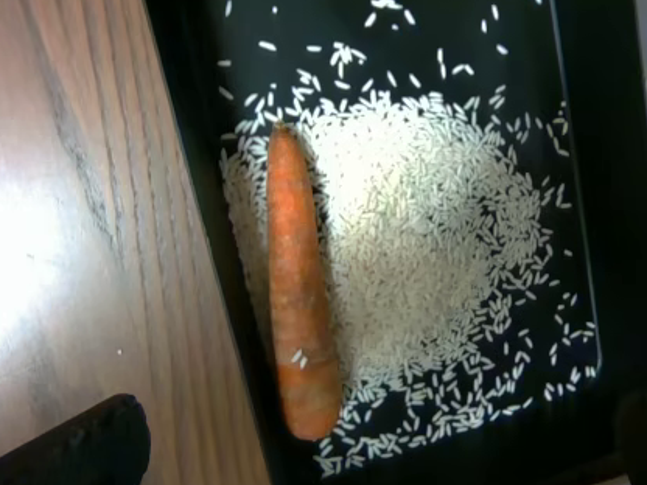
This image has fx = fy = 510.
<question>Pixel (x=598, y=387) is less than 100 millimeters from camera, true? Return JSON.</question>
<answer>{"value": false}</answer>
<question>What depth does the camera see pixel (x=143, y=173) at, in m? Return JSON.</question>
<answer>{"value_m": 0.215}</answer>
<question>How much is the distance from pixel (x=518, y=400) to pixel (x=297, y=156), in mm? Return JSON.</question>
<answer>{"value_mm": 167}</answer>
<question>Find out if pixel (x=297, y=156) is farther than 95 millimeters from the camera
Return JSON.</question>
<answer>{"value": true}</answer>
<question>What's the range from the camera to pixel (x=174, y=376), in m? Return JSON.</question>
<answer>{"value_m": 0.228}</answer>
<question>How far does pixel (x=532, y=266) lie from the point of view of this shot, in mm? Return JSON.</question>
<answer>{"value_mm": 244}</answer>
